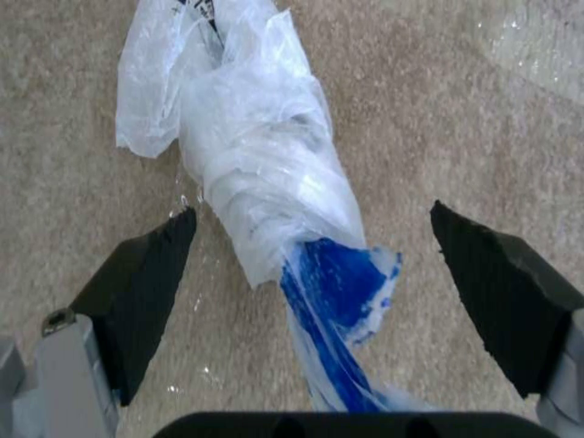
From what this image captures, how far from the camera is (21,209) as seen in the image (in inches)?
4.97

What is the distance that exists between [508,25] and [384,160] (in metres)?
0.119

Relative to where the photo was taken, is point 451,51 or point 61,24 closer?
point 61,24

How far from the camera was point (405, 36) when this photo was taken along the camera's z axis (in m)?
0.178

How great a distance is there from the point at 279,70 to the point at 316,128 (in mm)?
23

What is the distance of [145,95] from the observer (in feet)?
0.401

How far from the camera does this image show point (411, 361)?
169 millimetres

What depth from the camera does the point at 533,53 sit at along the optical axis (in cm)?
20.3

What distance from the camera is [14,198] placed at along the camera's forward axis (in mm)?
126

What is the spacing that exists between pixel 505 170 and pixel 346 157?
4.39 inches

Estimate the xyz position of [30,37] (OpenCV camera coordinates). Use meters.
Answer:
(-0.116, -0.058, 0.130)

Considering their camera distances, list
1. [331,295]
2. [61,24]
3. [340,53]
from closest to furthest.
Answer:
[331,295] < [61,24] < [340,53]

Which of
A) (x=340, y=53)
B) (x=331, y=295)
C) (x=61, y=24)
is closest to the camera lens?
(x=331, y=295)

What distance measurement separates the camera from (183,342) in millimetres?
140

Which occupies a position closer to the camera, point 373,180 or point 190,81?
point 190,81

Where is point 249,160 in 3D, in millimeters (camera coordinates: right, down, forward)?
(-16, -15, 110)

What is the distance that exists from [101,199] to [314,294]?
0.102 m

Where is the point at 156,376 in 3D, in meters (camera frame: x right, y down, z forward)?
(-0.064, 0.057, 0.137)

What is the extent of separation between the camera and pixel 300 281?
0.365 ft

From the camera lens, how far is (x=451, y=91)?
18.5 cm

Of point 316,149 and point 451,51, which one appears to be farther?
point 451,51

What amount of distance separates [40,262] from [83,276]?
0.056 ft

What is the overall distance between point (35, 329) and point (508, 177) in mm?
265
